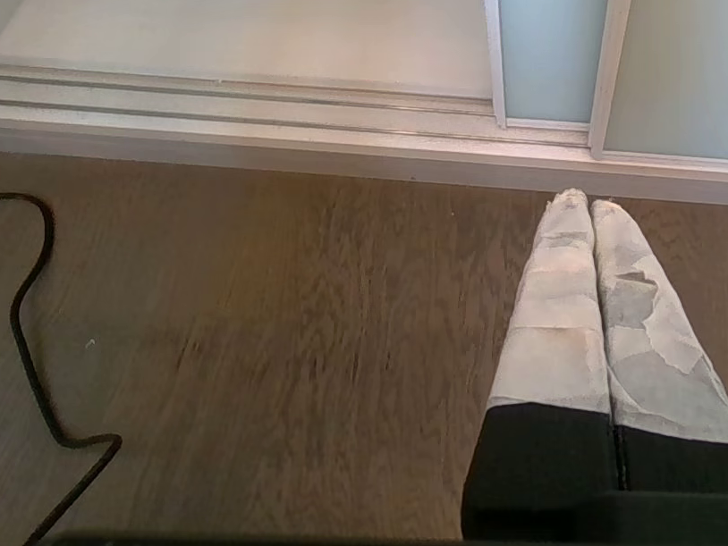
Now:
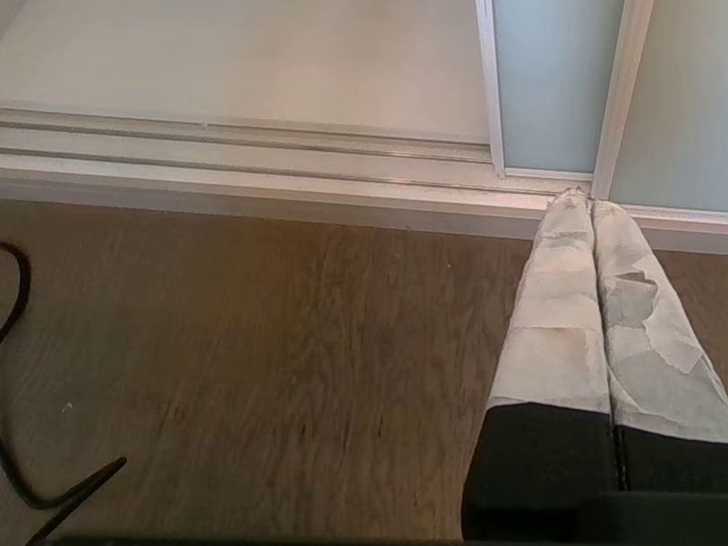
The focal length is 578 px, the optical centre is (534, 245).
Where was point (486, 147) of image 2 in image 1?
[488, 102]
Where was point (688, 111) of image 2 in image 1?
[678, 50]
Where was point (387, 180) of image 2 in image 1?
[393, 131]
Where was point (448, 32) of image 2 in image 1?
out of view
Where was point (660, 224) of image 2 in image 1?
[653, 172]
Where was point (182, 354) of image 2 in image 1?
[198, 295]
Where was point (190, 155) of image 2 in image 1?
[205, 109]
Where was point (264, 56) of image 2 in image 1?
[275, 17]
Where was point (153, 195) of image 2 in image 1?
[169, 147]
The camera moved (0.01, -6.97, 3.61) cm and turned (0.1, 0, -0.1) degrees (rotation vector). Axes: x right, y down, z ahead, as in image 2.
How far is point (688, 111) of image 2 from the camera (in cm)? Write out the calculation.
In image 1: (678, 50)
Lens distortion: small
With the camera's turn undone = (678, 50) rotated by (-0.1, 0, 0.1) degrees = (678, 51)
Parallax in y = 51 - 111 = -60 px
Pixels from centre = 51 - 245 = -194 px
Depth = (focal length × move down - pixels from centre × move ahead) / parallax = (578 × (-6.97) - (-194) × 3.61) / (-60) = (-4028.66 - (-700.34)) / (-60) = -3328.32 / (-60) = 55.5 cm
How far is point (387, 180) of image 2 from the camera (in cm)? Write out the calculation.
In image 1: (393, 131)
Lens distortion: small
With the camera's turn undone = (393, 131) rotated by (-0.1, 0, 0.1) degrees = (393, 132)
Parallax in y = 132 - 180 = -48 px
Pixels from centre = 132 - 245 = -113 px
Depth = (focal length × move down - pixels from centre × move ahead) / parallax = (578 × (-6.97) - (-113) × 3.61) / (-48) = (-4028.66 - (-407.93)) / (-48) = -3620.73 / (-48) = 75.4 cm
